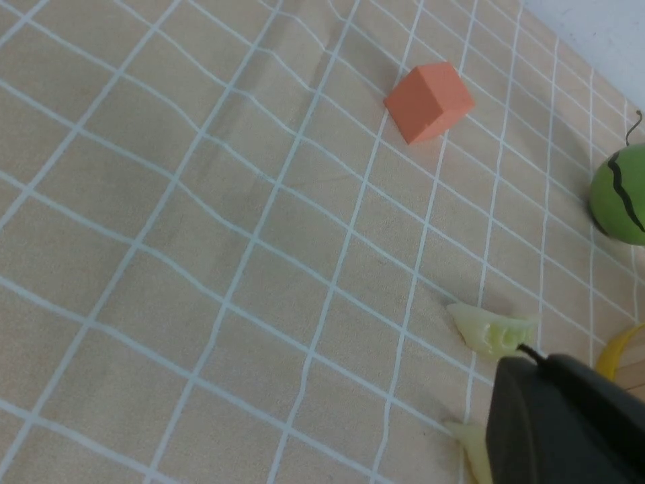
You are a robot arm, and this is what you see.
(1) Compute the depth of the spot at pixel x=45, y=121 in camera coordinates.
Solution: 28 cm
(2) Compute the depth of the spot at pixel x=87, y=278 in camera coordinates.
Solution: 25 cm
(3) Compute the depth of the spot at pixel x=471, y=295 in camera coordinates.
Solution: 39 cm
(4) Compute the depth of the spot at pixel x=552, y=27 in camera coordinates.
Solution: 61 cm
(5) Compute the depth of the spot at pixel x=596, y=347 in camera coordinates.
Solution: 45 cm
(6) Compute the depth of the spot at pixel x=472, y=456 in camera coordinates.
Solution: 33 cm
